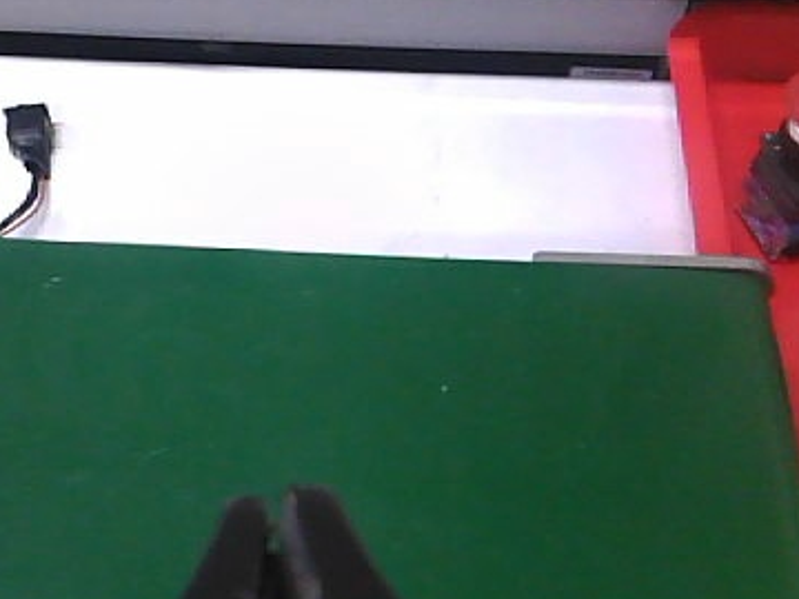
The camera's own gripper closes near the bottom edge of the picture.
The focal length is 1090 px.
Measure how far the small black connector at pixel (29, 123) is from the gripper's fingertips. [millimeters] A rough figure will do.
Approx. 432 mm.

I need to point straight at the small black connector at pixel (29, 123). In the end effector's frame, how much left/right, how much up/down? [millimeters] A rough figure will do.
Left: 121 mm / down: 41 mm.

